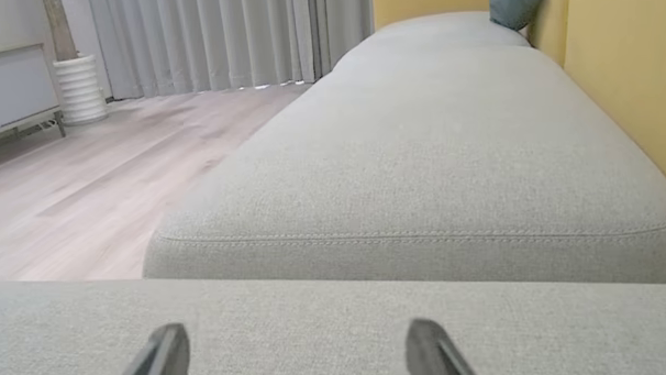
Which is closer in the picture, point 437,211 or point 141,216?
point 437,211

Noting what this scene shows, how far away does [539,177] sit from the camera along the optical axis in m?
0.542

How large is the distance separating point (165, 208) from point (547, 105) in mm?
1215

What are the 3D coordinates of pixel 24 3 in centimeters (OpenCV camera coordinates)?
(-179.2, -106.2, 324.7)

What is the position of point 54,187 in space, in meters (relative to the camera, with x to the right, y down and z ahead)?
(-1.083, -0.006, 2.067)

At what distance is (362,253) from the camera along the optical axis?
1.672 ft

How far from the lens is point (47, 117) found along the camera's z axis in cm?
289.3

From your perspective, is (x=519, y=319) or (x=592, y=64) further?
(x=592, y=64)

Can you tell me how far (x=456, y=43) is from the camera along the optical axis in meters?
1.555

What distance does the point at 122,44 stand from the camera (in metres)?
3.935

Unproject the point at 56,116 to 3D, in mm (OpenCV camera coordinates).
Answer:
(-1535, -399, 3023)

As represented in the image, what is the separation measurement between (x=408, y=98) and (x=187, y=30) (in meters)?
3.268

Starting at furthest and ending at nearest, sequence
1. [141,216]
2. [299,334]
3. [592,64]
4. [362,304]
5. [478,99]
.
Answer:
1. [141,216]
2. [592,64]
3. [478,99]
4. [362,304]
5. [299,334]

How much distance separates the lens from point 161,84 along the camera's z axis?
397.1 centimetres

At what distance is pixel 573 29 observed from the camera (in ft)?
4.232

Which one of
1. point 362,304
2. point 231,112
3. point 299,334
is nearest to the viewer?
point 299,334

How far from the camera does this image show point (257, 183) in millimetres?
613

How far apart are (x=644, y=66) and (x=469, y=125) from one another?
0.847 feet

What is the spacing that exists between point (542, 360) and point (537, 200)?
28.8 cm

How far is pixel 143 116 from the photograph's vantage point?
131.12 inches

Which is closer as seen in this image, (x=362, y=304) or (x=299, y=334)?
(x=299, y=334)

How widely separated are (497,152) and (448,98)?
10.58 inches

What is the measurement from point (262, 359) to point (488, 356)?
0.109 metres
